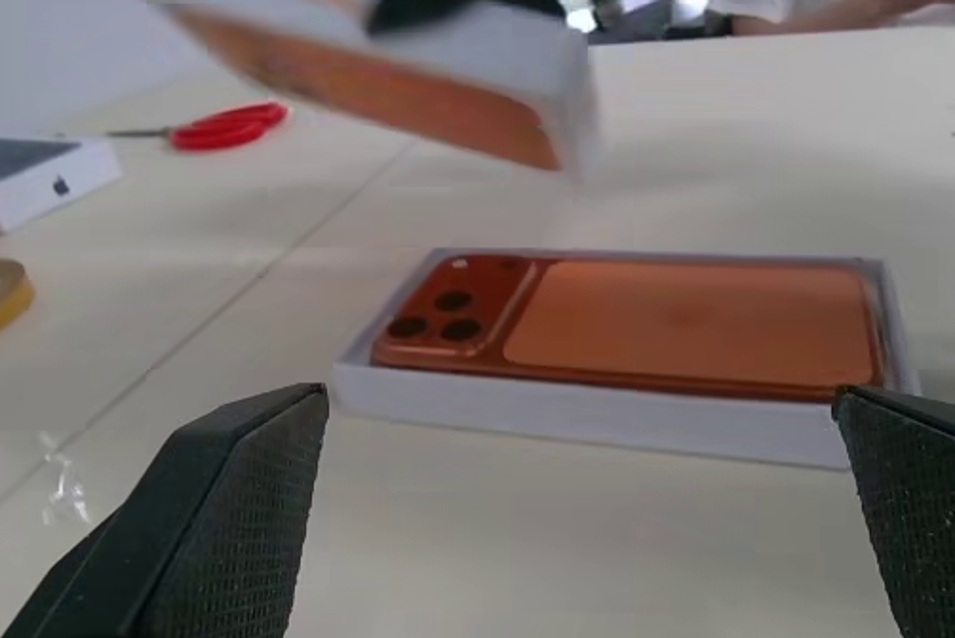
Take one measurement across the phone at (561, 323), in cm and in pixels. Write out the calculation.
Physical size ≈ 16.0 cm
Endpoints: (390, 318), (880, 334)
Size in pixels = √((880 − 390)² + (334 − 318)²) = 490 px
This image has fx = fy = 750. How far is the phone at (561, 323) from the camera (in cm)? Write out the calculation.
Distance = focal length × physical size / size in pixels = 750 × 16.0 / 490 = 24.5 cm
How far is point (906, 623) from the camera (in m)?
0.09
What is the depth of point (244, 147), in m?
0.55
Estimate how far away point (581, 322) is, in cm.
25.2
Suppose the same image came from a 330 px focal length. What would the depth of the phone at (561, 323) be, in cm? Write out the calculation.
Distance = focal length × physical size / size in pixels = 330 × 16.0 / 490 = 10.8 cm
